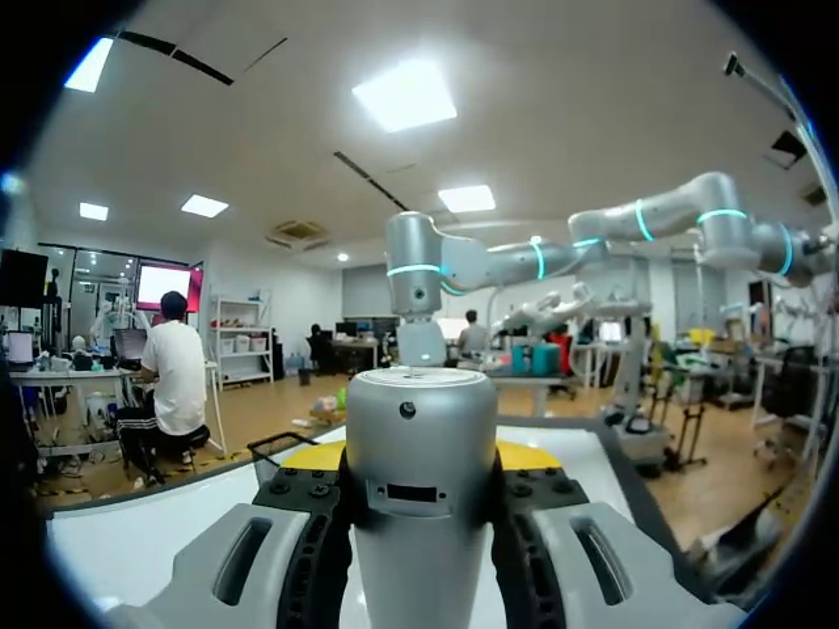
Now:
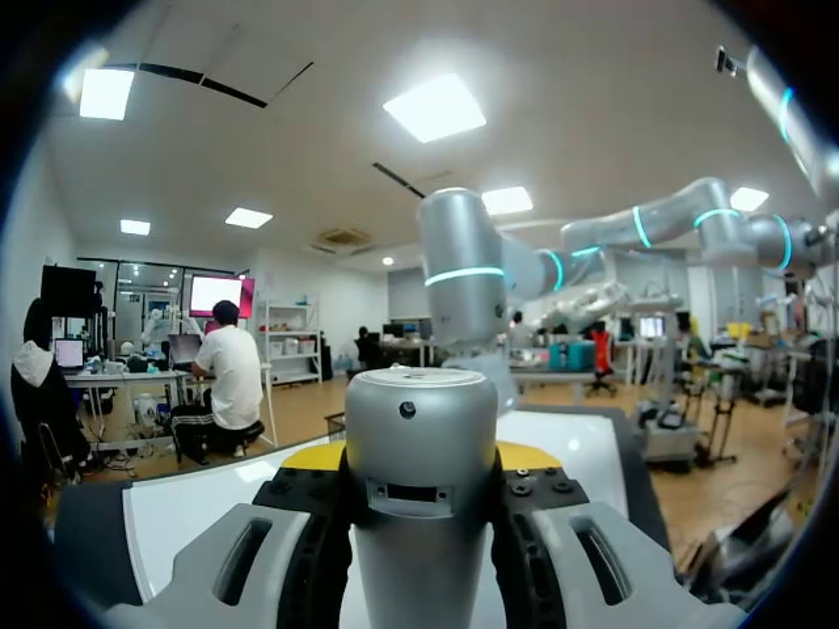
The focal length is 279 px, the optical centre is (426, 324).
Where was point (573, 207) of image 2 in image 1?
[537, 209]
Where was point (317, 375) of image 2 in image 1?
[269, 374]
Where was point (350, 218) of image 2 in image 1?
[307, 210]
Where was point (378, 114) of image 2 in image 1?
[345, 99]
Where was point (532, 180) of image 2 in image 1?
[498, 177]
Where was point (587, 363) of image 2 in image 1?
[553, 367]
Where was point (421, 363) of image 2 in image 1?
[374, 363]
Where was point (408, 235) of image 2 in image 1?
[364, 231]
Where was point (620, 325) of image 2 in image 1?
[582, 329]
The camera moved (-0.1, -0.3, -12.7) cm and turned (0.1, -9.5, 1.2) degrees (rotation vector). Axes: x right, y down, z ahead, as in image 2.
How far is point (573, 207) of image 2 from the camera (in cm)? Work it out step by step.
In image 1: (537, 209)
Lens distortion: too large to triangulate
Depth by eye ≈ 316.2 cm
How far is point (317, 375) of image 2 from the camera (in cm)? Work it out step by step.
In image 1: (269, 374)
Lens distortion: too large to triangulate
Depth by eye ≈ 491.6 cm
